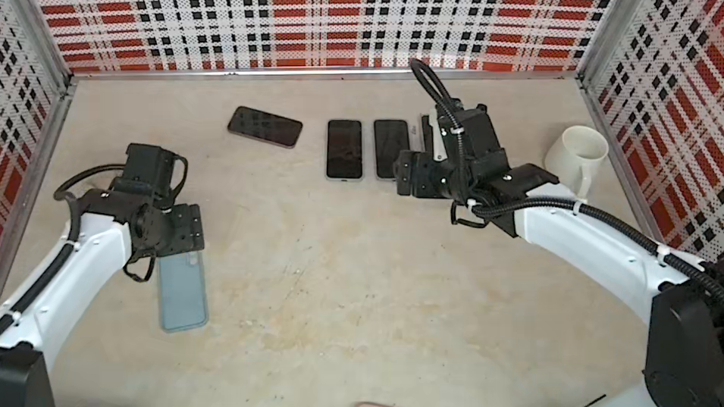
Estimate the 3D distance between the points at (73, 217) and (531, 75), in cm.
104.4
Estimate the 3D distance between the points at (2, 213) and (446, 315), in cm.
82.5
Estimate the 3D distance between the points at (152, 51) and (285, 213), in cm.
49.7
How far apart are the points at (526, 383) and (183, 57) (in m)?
0.922
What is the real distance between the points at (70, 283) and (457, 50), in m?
0.990
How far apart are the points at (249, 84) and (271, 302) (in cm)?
51.6
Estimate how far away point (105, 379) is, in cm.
84.2
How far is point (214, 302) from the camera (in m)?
0.912
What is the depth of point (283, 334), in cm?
87.7
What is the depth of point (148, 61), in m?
1.264
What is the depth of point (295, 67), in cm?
130.2
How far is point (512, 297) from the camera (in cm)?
91.1
